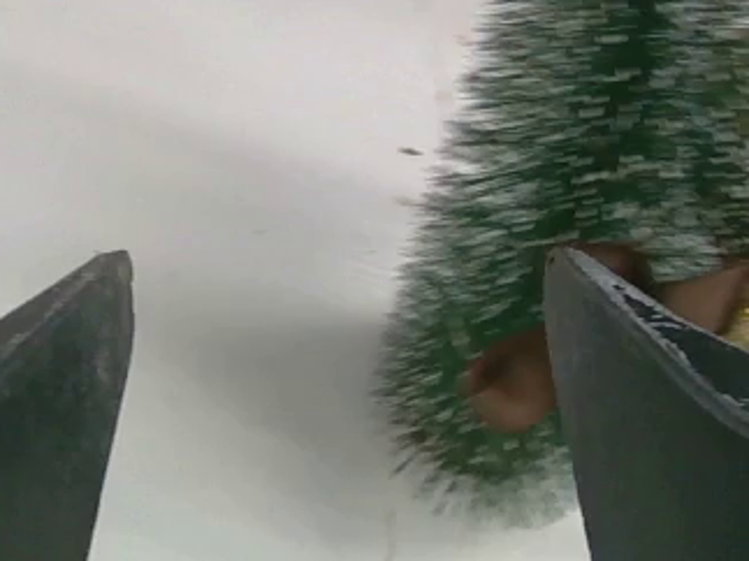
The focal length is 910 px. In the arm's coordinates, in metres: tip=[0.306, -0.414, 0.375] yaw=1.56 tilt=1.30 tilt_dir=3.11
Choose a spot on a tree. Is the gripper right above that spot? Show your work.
Tree: pixel (636, 45)
Spot straight below the gripper: (301, 473)
Offset right in the picture ≈ 0.074 m
Offset up in the picture ≈ 0.071 m
Picture right, in the arm's axes = (cos(yaw), sin(yaw)) = (cos(1.56), sin(1.56)) = (0.011, 1.000)
Picture up, in the arm's axes = (-sin(yaw), cos(yaw)) = (-1.000, 0.011)
Move = offset right × picture right + offset up × picture up = 0.074 × (0.011, 1.000) + 0.071 × (-1.000, 0.011) = (-0.070, 0.075) m
Goal = tip + move = (0.306, -0.414) + (-0.070, 0.075) = (0.236, -0.339) m
Distance to move = √((-0.070)² + 0.075²) = 0.103 m
Lined up (within 0.02 m)? 0.103 ≥ 0.02, so no
